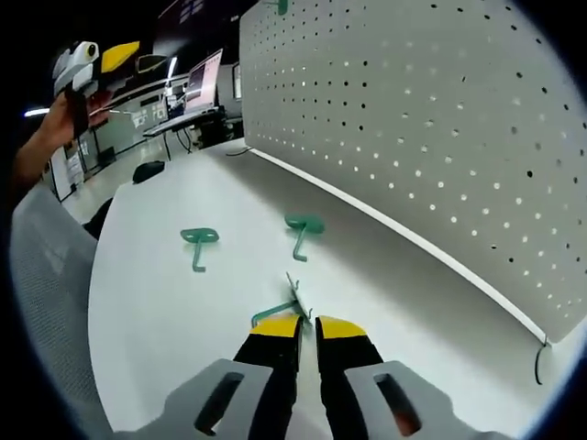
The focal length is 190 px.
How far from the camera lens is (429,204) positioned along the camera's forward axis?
0.163 m

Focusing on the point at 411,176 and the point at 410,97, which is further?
the point at 411,176

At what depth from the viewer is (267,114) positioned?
31.9cm

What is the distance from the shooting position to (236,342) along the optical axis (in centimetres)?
11.4

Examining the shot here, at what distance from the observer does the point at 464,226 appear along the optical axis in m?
0.137

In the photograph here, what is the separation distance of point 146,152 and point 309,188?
5.678 meters

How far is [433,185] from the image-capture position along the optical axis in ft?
0.499

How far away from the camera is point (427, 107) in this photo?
0.121 meters

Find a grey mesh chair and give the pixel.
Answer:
(46, 302)

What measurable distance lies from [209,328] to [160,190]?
317 mm

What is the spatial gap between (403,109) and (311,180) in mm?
184

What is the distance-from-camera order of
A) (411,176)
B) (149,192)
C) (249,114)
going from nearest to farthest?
1. (411,176)
2. (149,192)
3. (249,114)

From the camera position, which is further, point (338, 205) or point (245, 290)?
point (338, 205)

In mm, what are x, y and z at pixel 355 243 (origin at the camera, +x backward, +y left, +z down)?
(-194, -52, 18)

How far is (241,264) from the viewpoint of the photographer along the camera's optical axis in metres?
0.172

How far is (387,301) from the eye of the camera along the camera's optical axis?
141 mm

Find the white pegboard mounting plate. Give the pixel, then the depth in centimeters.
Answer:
(422,119), 13.2 centimeters

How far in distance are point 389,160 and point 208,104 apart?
685 millimetres

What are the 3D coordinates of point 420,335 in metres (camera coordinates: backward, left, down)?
(-0.113, -0.089, 0.085)
